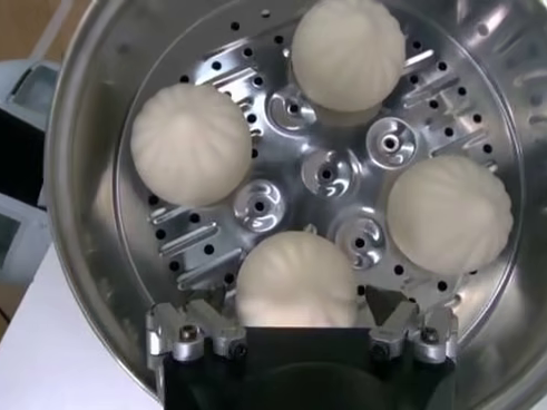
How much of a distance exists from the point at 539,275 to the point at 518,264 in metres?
0.018

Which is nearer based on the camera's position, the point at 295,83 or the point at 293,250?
the point at 293,250

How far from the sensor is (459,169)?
0.710ft

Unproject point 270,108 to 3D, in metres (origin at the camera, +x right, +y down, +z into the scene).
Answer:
(-0.002, -0.066, 0.255)

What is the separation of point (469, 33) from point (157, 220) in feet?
0.799

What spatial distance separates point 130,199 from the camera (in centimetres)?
23.8

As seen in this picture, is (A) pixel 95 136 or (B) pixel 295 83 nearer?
(A) pixel 95 136

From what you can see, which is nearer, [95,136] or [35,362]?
[95,136]

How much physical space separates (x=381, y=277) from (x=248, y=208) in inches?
3.92

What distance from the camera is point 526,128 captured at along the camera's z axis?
0.759 feet

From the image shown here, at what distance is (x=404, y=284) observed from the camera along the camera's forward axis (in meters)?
0.244

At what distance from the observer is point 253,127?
253 millimetres

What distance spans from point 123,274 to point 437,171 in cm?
19.5

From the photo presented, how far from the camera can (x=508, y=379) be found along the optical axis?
0.180m

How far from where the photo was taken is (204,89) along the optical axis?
217 mm

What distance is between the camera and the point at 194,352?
0.145m

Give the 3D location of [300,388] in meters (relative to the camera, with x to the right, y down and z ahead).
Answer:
(0.009, 0.065, 0.129)

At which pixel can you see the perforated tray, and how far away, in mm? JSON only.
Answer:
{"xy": [325, 178], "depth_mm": 252}
